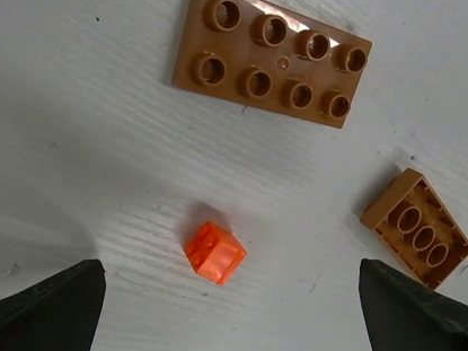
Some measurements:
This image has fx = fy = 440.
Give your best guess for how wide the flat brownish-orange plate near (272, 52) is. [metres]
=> Maybe 0.030m.
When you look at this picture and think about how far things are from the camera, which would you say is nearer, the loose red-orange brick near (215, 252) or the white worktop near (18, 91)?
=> The white worktop sits closer.
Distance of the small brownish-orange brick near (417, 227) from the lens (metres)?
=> It's 0.199m away.
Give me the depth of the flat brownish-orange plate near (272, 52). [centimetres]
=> It's about 13.8cm away.
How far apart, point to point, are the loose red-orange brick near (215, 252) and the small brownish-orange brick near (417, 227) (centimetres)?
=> 9.9cm or so.
